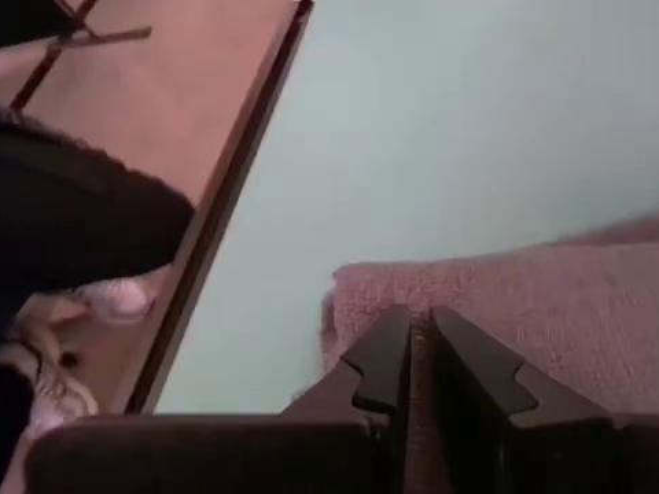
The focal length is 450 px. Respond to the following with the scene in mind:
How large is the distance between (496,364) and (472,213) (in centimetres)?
12.2

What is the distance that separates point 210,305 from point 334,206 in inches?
2.68

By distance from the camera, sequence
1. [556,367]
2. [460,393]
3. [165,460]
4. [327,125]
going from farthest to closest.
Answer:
1. [327,125]
2. [556,367]
3. [460,393]
4. [165,460]

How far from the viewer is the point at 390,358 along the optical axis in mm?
73

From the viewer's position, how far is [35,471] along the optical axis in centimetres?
3.7

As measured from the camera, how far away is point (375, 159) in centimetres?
20.8

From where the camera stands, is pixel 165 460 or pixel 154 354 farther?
pixel 154 354

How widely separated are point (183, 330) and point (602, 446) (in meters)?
0.17

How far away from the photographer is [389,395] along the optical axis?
0.205 ft

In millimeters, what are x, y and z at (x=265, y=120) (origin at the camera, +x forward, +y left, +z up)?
(239, 33, 68)

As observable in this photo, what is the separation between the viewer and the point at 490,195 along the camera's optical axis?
0.18 meters

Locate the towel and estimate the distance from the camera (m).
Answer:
(592,316), 0.116 m

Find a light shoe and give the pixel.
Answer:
(105, 298)

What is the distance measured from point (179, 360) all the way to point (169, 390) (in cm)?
1.2

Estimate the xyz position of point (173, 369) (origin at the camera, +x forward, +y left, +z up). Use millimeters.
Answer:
(182, 62, -49)

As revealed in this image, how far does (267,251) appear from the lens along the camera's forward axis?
0.648 ft

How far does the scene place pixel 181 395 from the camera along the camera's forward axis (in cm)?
17.5

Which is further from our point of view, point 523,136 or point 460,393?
point 523,136

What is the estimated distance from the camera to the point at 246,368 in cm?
17.4
